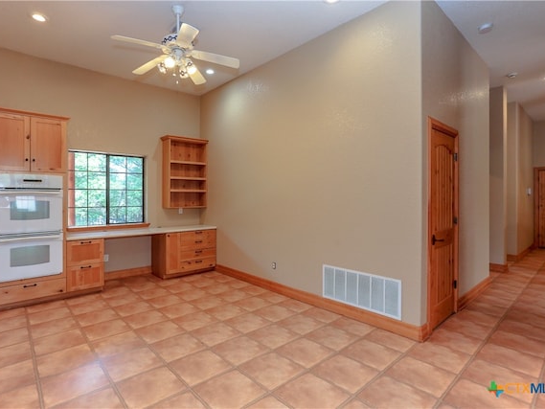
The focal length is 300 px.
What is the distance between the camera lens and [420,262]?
9.83 ft

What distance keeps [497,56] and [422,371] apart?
14.9 ft

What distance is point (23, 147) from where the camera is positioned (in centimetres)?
370

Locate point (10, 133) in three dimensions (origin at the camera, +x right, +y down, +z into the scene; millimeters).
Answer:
(-3247, -876, 3612)

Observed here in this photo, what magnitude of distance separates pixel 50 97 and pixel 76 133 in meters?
0.60

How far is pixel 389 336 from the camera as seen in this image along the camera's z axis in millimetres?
3056

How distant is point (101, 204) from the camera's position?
5038mm

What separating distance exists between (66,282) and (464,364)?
4622mm

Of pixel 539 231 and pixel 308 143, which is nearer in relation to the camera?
pixel 308 143

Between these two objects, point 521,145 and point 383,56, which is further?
point 521,145

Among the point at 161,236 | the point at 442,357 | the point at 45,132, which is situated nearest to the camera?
the point at 442,357

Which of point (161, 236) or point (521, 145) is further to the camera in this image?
point (521, 145)

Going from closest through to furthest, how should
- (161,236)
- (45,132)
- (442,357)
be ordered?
(442,357) < (45,132) < (161,236)

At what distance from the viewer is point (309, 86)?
397 cm

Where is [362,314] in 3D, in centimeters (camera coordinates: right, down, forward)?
(100, 123, 340)

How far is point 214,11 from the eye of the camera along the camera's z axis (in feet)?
10.8

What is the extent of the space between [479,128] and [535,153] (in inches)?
216

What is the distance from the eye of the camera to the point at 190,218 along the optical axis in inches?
237

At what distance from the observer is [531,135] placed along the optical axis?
7989mm

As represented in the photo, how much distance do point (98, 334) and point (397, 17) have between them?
14.5 feet

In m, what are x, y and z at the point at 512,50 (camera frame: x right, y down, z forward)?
(3.34, -2.15, 4.31)

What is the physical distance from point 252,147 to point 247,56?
52.2 inches

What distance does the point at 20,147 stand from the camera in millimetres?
3677
